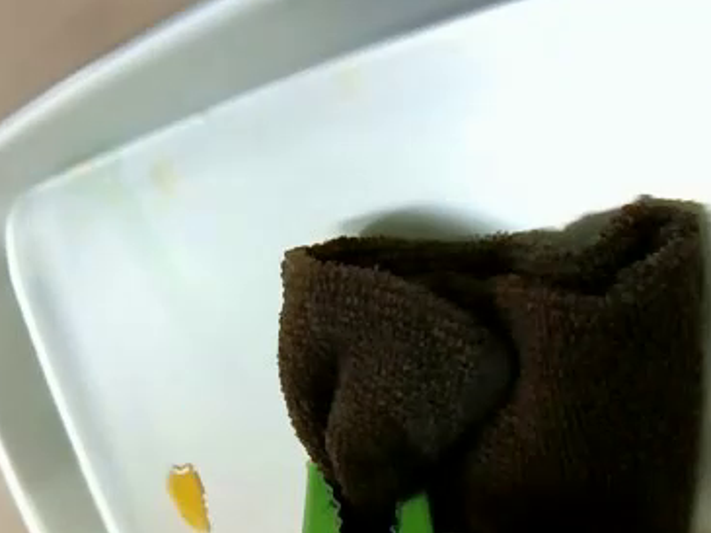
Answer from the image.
Q1. So which is further, the spot at pixel (x=195, y=461) or the spot at pixel (x=468, y=479)?
A1. the spot at pixel (x=195, y=461)

Q2. Need depth of the spot at pixel (x=704, y=59) from the camera. I need it in centimetres.
A2. 10.2cm

Q3. Is the spot at pixel (x=398, y=199) in excess of 30cm from the lens?
A3. no

Q4. Estimate the camera's range to the spot at pixel (x=376, y=76). I need it in centimetres.
A4. 13.7cm

Q5. What depth does the camera see the spot at pixel (x=133, y=111) at, in centimetres?
A5. 16.4cm

